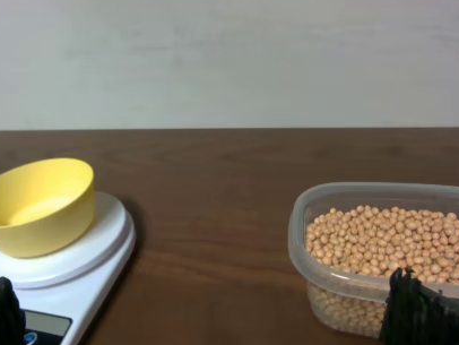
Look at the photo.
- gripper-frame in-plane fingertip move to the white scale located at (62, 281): left by 11.4 cm / down by 12.8 cm
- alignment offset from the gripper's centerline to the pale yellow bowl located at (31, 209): left by 17.4 cm / down by 10.8 cm
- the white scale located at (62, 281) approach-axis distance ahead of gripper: 17.4 cm
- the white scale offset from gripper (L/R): left by 11.4 cm
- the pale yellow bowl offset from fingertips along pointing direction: 26.4 cm
